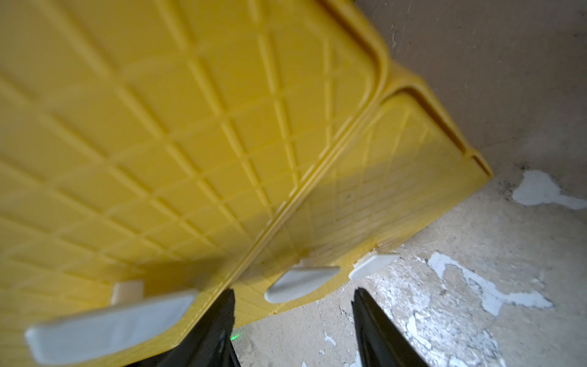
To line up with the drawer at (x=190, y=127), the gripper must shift left.
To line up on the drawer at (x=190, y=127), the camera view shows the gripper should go up.
